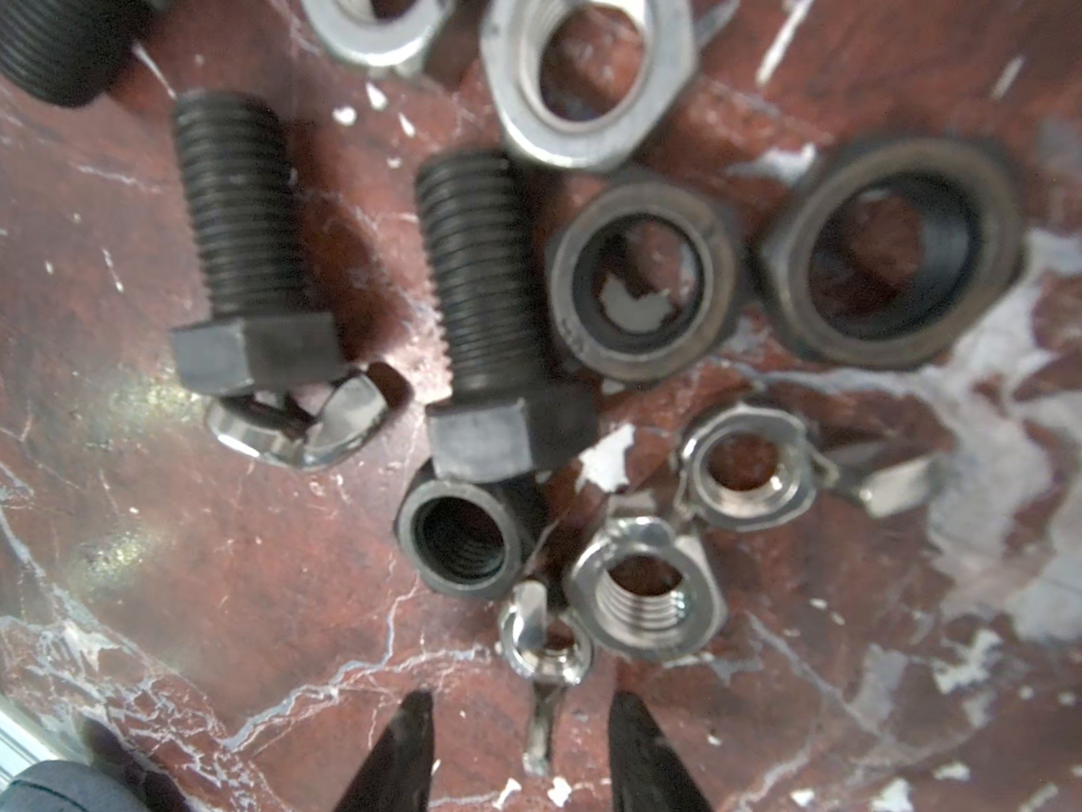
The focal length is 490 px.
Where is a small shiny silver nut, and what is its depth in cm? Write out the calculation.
Pixel: (732, 509)
Opposite edges: (734, 403), (761, 529)
Size in the image = sqrt((761 - 734)^2 + (529 - 403)^2) = 129 px
Actual size: about 2.0 cm
Distance = focal length * actual size / size in the image = 490 * 2.0 / 129 = 7.6 cm
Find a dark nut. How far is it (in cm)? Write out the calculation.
Pixel: (468, 530)
Opposite edges: (395, 521), (536, 544)
Size in the image = sqrt((536 - 395)^2 + (544 - 521)^2) = 143 px
Actual size: about 2.5 cm
Distance = focal length * actual size / size in the image = 490 * 2.5 / 143 = 8.6 cm
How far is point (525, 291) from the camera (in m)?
0.07
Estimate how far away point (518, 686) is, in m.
0.11
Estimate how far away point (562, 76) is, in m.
0.07
